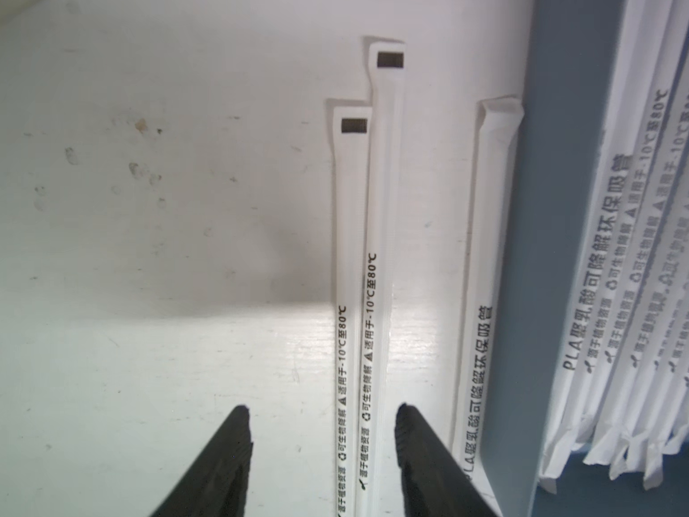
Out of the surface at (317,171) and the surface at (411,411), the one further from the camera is the surface at (317,171).
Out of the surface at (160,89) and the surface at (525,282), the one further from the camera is the surface at (525,282).
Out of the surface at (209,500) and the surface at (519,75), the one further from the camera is the surface at (519,75).
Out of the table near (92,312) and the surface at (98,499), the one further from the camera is the surface at (98,499).
